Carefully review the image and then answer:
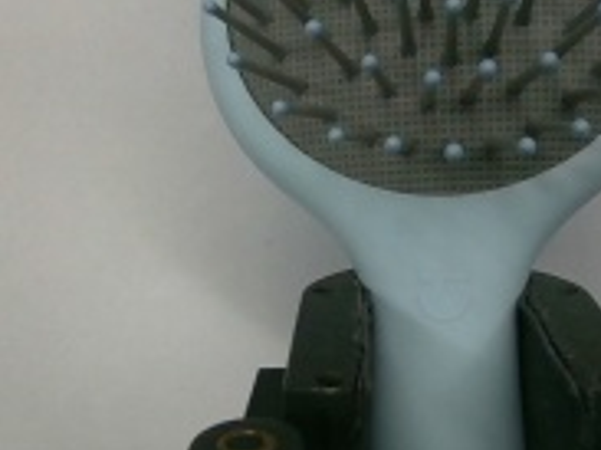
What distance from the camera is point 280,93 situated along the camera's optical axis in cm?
9.5

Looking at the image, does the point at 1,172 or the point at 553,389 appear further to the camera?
the point at 1,172

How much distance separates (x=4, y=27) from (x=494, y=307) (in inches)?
5.94

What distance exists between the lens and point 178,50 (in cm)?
18.0

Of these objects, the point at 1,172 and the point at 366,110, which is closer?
the point at 366,110

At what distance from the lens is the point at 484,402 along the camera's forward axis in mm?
84

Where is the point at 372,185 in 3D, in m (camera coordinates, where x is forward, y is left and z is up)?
(0.091, -0.009, 0.005)

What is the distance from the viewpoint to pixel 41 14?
188 mm

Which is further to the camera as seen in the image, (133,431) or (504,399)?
(133,431)

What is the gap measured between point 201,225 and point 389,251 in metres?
0.079

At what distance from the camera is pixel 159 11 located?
0.185 meters

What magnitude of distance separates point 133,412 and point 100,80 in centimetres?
8.0

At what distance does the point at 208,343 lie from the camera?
0.152 metres

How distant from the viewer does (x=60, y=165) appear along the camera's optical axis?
17.1 cm

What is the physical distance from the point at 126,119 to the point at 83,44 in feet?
0.080

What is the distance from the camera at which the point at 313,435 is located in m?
0.071

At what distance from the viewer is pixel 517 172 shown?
0.088 m

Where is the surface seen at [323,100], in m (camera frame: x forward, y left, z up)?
(0.094, -0.003, 0.016)

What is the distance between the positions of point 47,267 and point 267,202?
0.050m

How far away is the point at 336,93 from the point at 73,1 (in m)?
0.119

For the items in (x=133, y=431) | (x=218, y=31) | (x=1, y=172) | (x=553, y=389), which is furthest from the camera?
(x=1, y=172)

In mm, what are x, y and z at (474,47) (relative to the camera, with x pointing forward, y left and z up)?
(90, -22, 22)

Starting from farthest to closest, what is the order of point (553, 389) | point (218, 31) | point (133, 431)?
point (133, 431) > point (218, 31) > point (553, 389)
